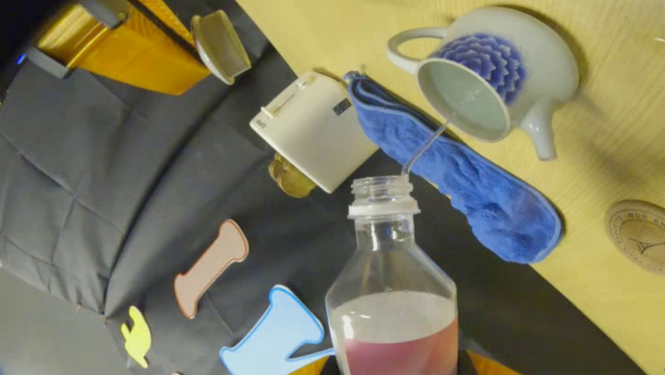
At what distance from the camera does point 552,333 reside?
35.4 cm

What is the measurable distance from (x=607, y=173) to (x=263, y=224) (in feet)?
2.179

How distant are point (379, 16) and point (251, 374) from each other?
2.561 feet

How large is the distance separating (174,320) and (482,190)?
0.885 meters

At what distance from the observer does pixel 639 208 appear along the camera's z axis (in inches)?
4.92

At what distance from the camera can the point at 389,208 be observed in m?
0.114

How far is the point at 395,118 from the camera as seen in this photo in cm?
38.0

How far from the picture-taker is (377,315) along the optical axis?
0.322ft

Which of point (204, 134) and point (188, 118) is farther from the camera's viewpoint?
point (204, 134)

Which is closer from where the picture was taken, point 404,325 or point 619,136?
point 404,325

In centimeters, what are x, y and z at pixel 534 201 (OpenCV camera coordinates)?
(21.5, 1.0, 26.0)

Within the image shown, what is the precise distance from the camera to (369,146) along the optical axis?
1.922 ft

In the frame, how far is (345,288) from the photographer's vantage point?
0.112 meters

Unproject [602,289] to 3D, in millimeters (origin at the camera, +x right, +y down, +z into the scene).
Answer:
(353, 140, 239)

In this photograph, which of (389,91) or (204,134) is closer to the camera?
(389,91)

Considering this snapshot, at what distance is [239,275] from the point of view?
656 mm

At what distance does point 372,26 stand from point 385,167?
399 mm

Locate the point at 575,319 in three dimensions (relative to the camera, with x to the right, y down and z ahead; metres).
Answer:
(0.444, 0.265, 0.346)

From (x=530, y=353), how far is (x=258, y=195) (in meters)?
0.729

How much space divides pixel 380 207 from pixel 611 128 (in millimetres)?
164

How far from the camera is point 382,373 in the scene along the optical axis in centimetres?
9.2

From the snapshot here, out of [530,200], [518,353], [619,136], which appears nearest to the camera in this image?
[619,136]

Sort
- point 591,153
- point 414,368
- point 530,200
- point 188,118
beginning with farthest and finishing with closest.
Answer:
point 188,118
point 530,200
point 591,153
point 414,368
